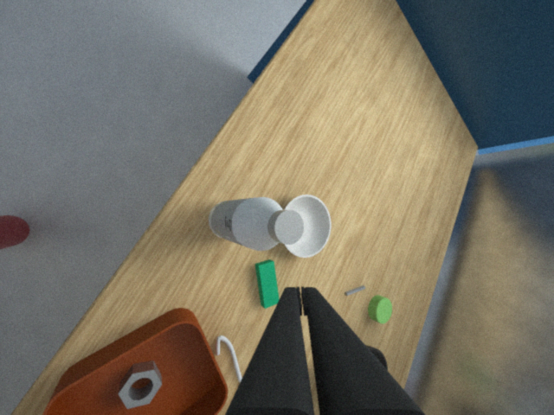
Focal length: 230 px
Measure the straight-line distance from the bottle at pixel (255,223) to the nut at pixel (143,392). In centimetres, please.
Answer:
26.1 centimetres
Measure the straight-line distance from the tray at pixel (172,360) to the bowl at pixel (312,226). In centimetres, please.
Answer:
28.8 centimetres
Measure the straight-line distance from the cylinder at pixel (380,309) to the surface at (165,123). In centimetres, please.
Answer:
91.1 centimetres
Measure the straight-line distance from the block at pixel (267,283) to the surface at (68,405). In centimetres, please.
Answer:
25.9 centimetres
